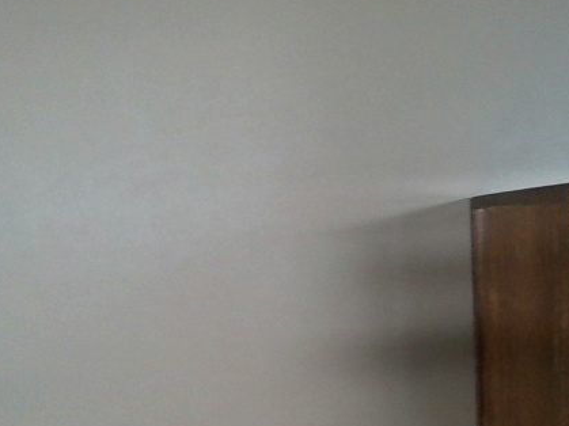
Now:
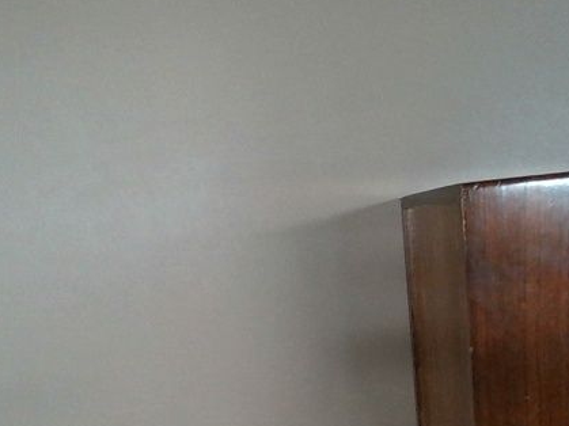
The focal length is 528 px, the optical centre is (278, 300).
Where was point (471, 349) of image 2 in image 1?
out of view
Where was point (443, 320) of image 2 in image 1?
[530, 325]
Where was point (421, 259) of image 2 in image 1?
[497, 261]
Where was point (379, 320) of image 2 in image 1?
[442, 323]
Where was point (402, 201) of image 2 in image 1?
[472, 201]
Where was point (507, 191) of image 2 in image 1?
out of view
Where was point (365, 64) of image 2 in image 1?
[439, 58]
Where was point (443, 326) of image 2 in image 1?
[530, 330]
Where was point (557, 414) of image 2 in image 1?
out of view
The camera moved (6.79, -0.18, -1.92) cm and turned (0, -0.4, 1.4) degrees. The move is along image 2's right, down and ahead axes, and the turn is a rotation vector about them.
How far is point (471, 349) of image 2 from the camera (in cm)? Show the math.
In image 1: out of view, so can't triangulate
Depth ~ 36.6 cm
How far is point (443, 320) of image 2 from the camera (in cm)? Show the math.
In image 1: (530, 325)
Lens distortion: small
Corrected for the turn = (530, 325) rotated by (0, 0.4, -1.4) degrees = (535, 319)
Disparity in x = 535 - 443 = 92 px
Pixels from centre = 535 - 278 = 257 px
Depth = (focal length * move right - pixels from centre * move ahead) / disparity = (528 * 6.79 - 257 * (-1.92)) / 92 = (3585.12 - (-493.44)) / 92 = 4078.56 / 92 = 44.3 cm
